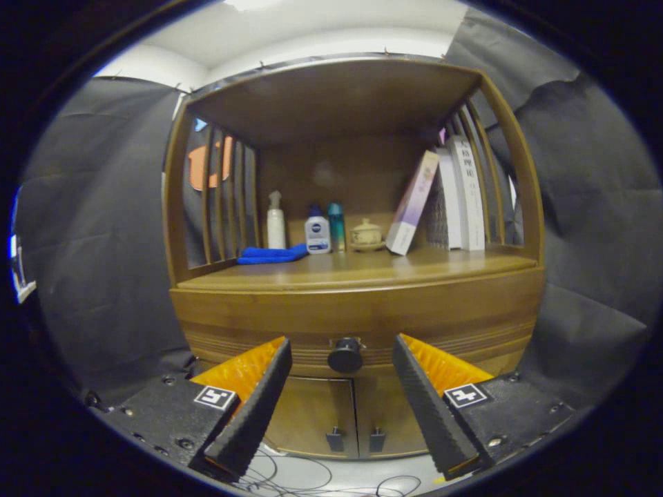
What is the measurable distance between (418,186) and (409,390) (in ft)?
1.26

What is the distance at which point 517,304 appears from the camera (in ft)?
0.66

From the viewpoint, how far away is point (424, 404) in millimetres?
69

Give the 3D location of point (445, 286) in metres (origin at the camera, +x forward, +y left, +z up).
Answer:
(0.217, -0.123, -0.048)

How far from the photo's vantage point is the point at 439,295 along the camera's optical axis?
0.716 feet

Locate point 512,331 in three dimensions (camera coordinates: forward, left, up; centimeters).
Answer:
(20.3, -24.4, -13.0)

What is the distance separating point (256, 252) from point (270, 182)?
256 mm

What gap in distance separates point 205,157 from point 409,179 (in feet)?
1.64

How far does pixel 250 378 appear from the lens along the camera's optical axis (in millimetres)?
90

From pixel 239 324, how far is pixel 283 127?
19.31 inches

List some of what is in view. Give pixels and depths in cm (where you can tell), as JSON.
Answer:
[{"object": "wooden cabinet", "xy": [520, 208]}, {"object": "countertop", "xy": [351, 269]}, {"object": "blue cloth", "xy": [270, 255], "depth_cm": 46.5}]

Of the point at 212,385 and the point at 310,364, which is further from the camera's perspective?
the point at 310,364

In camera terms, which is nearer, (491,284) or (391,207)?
(491,284)

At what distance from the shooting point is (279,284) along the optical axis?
26.2 cm

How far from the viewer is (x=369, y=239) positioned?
1.623 ft

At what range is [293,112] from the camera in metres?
0.39

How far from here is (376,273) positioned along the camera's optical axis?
0.27m

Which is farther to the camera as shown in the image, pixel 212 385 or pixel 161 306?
pixel 161 306
